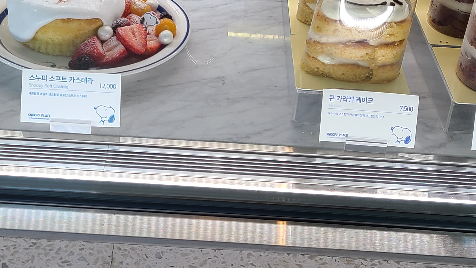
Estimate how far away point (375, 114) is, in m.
0.775
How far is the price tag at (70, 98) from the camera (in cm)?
78.9
